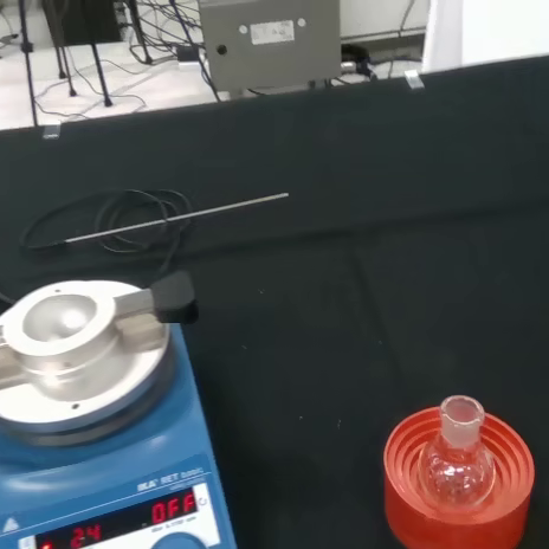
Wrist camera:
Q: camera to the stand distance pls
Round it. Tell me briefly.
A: The depth is 44 centimeters.
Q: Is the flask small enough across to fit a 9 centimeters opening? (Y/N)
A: Y
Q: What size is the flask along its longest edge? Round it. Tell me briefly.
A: Around 8 centimeters long.
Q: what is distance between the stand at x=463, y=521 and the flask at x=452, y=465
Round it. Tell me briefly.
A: 4 centimeters
